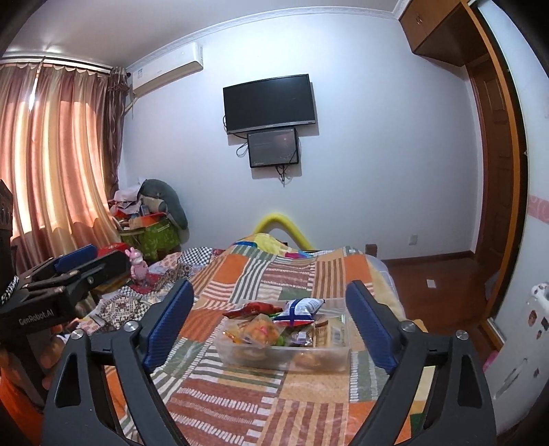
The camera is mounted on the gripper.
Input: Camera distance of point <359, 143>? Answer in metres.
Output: About 1.48 m.
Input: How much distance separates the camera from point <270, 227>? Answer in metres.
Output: About 1.82 m.
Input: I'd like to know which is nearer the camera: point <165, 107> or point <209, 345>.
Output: Point <209, 345>.
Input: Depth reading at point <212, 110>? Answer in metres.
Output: About 1.62 m.
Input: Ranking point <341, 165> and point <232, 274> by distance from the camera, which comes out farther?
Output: Point <341, 165>.
